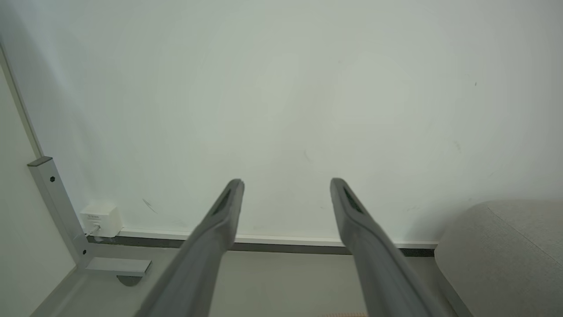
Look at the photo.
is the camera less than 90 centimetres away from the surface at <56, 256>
Yes.
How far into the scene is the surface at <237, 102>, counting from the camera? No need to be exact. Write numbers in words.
Fifty-three centimetres.
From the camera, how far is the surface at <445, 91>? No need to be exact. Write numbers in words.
Fifty-three centimetres.
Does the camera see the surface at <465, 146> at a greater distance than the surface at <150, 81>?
Yes.
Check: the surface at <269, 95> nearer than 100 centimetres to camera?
Yes.
